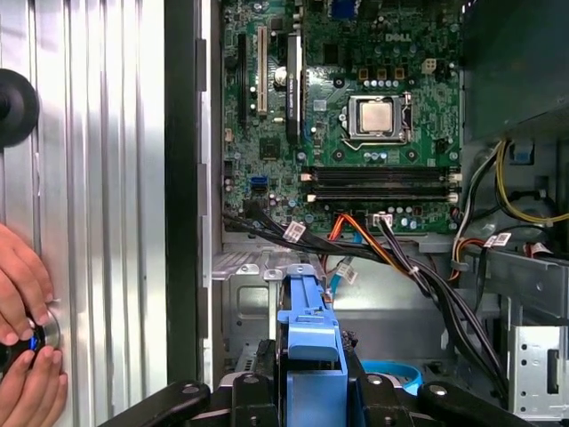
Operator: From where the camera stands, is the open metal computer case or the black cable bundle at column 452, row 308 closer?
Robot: black cable bundle
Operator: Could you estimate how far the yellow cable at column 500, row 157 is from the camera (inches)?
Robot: 13.5
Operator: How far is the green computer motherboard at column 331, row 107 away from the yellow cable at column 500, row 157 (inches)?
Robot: 6.9
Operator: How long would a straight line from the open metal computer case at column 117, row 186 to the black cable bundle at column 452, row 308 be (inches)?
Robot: 14.0
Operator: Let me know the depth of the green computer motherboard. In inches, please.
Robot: 14.3
